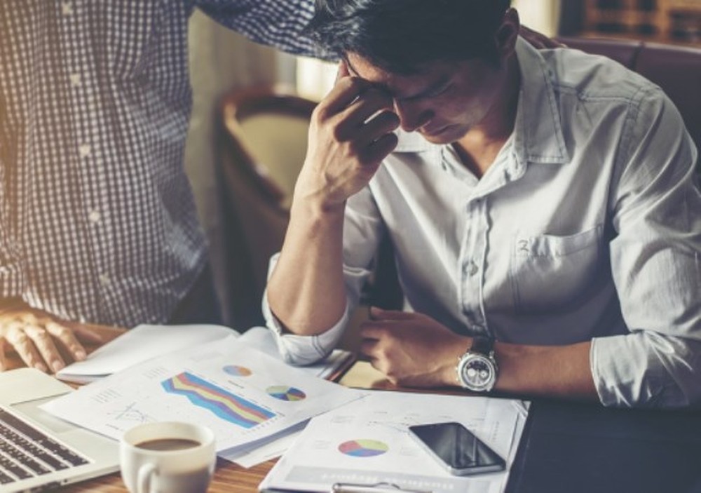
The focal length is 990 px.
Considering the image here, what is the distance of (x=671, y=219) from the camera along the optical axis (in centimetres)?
138

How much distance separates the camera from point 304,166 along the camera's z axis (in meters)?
1.50

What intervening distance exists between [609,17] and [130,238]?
2.72 metres

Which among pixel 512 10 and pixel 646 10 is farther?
pixel 646 10

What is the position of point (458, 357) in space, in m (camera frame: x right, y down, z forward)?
(0.15, 0.15, 1.36)

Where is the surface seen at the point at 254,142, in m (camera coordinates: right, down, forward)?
(-0.31, -0.34, 3.20)

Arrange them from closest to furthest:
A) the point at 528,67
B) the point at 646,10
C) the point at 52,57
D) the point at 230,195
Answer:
the point at 528,67, the point at 52,57, the point at 230,195, the point at 646,10

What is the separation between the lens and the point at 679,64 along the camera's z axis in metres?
1.68

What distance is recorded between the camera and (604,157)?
1.46 meters

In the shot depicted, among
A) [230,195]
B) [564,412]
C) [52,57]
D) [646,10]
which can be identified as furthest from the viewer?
[646,10]

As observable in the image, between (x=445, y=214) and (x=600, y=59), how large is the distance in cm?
35

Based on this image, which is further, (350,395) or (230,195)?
(230,195)

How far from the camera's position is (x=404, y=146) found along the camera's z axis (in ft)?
5.25

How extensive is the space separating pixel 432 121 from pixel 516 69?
221mm

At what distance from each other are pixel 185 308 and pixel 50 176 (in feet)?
1.30

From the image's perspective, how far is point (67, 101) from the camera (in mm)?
1865

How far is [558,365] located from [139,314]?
3.09ft

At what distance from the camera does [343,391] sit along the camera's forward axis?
1.35 m

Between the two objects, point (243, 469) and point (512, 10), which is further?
point (512, 10)

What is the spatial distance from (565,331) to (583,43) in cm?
54

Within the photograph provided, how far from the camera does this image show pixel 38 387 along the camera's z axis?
4.50 feet

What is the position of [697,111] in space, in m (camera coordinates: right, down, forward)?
(0.58, -0.22, 1.64)

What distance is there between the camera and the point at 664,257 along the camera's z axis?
1.36 meters
